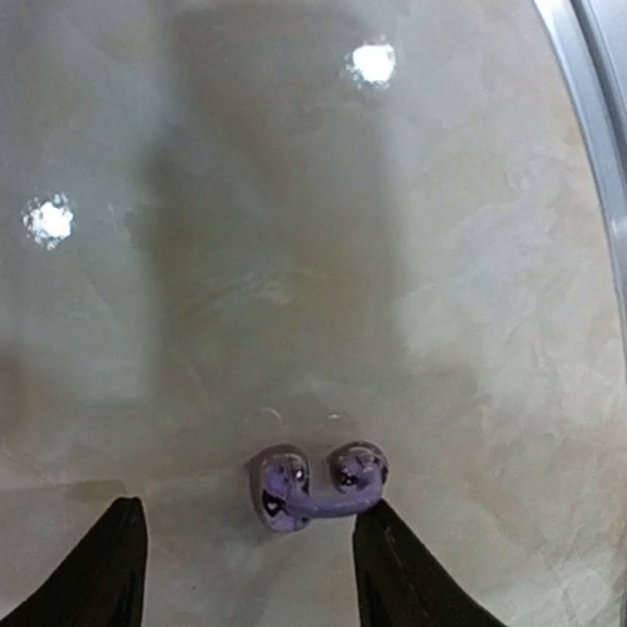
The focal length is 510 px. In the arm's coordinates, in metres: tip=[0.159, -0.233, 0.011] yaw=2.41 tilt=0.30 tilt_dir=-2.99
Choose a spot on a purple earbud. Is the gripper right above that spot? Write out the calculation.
Purple earbud: pixel (321, 504)
Where the gripper would land: (240, 491)
Offset right in the picture ≈ 0.018 m
Offset up in the picture ≈ -0.003 m
Picture right, in the arm's axes = (cos(yaw), sin(yaw)) = (cos(2.41), sin(2.41)) = (-0.744, 0.668)
Picture up, in the arm's axes = (-sin(yaw), cos(yaw)) = (-0.668, -0.744)
Move = offset right × picture right + offset up × picture up = 0.018 × (-0.744, 0.668) + (-0.003) × (-0.668, -0.744) = (-0.011, 0.014) m
New position = tip + move = (0.159, -0.233) + (-0.011, 0.014) = (0.148, -0.219) m
Distance to move = √((-0.011)² + 0.014²) = 0.018 m
Lined up (within 0.02 m)? 0.018 < 0.02, so yes
